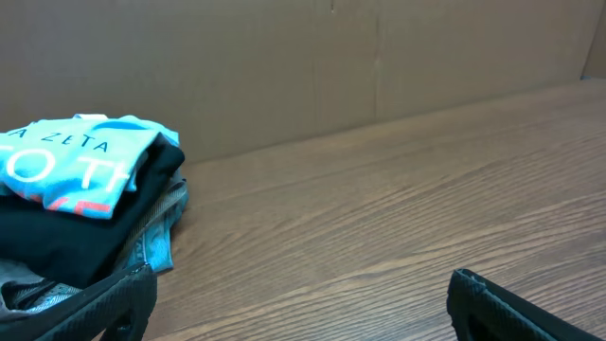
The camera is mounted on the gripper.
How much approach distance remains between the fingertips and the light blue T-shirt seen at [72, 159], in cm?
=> Around 19.2 centimeters forward.
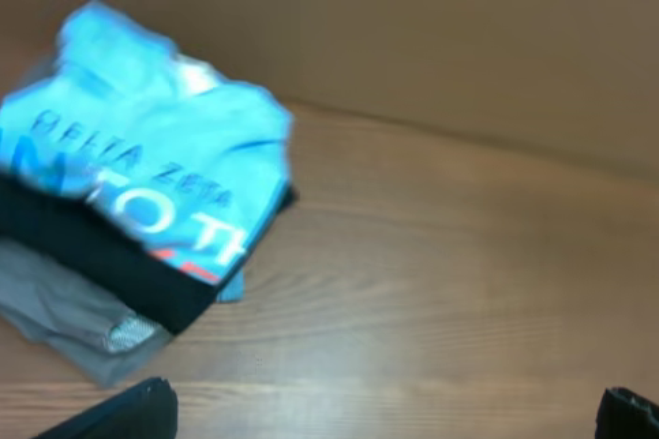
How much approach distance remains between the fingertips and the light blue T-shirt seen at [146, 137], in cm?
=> Around 26.9 centimeters forward.
